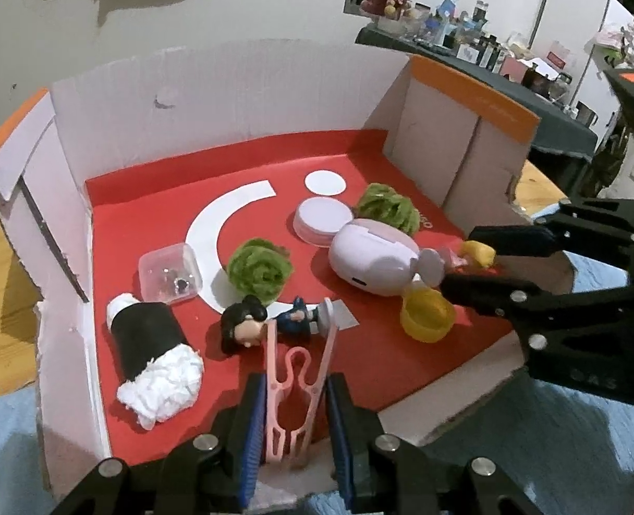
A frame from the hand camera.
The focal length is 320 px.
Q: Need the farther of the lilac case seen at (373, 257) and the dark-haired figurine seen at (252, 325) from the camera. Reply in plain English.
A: The more distant is the lilac case.
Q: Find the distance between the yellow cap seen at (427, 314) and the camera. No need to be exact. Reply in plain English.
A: 6 inches from the camera.
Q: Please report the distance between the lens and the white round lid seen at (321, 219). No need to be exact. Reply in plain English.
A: About 8 inches from the camera.
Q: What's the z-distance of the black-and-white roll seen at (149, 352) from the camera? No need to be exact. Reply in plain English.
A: 5 inches, roughly.
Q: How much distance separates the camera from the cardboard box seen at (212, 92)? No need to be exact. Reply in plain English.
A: I'd say 8 inches.
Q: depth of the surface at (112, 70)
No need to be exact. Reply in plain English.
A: 6 inches, roughly.
